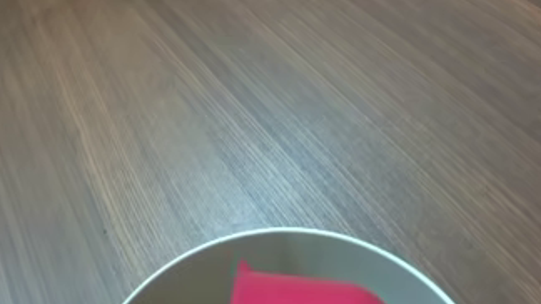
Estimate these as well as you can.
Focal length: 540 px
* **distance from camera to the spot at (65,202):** 40.9 centimetres
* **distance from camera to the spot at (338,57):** 46.1 centimetres
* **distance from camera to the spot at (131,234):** 38.1 centimetres
